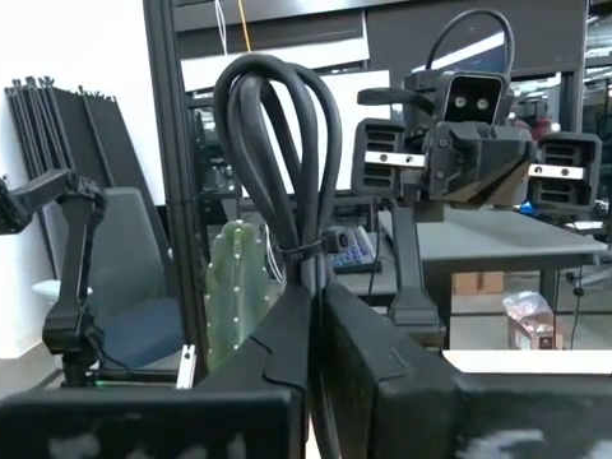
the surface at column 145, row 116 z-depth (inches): 132.3
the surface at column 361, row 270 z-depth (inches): 46.1
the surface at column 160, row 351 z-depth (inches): 67.3
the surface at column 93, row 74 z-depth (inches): 127.3
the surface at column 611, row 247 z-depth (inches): 130.8
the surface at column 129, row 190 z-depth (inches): 81.6
